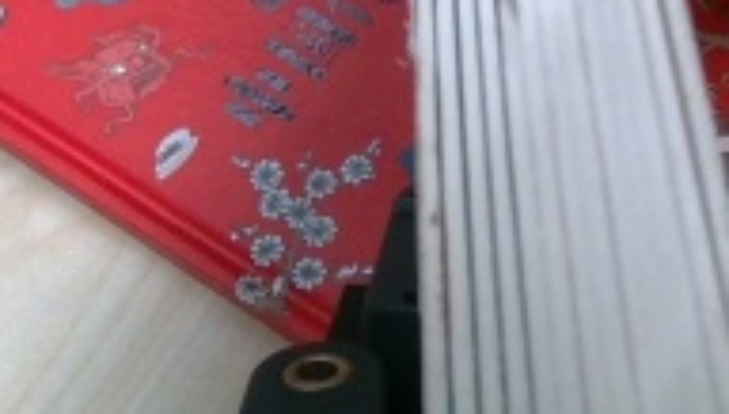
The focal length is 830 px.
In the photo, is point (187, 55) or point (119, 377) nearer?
point (119, 377)

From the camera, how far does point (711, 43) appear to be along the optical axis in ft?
0.659

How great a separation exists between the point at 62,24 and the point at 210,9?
0.033 meters

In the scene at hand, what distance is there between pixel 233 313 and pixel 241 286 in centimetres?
1.1

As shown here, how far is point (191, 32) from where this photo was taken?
0.200m

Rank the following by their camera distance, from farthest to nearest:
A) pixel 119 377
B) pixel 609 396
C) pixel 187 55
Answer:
pixel 187 55, pixel 119 377, pixel 609 396

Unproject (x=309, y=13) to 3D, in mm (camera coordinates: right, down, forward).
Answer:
(-12, -47, 203)

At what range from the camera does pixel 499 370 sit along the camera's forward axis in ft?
0.238

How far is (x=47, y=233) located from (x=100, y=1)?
0.056m

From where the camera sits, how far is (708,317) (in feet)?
0.228

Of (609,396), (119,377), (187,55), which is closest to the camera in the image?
(609,396)

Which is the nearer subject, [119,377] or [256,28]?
[119,377]

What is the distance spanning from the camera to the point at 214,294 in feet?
0.606

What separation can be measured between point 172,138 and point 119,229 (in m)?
0.023

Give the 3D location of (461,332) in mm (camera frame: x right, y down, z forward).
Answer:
(9, 11, 74)

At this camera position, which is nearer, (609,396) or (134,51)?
(609,396)

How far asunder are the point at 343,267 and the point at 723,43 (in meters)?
0.114

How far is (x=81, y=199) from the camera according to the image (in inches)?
7.43

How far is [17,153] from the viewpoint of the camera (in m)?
0.192

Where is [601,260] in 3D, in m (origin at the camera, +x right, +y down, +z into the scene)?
(0.022, 0.005, 0.074)

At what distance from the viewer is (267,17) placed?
20.2cm

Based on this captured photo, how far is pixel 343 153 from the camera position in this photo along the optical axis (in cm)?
18.7

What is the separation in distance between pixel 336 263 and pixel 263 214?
0.019 meters
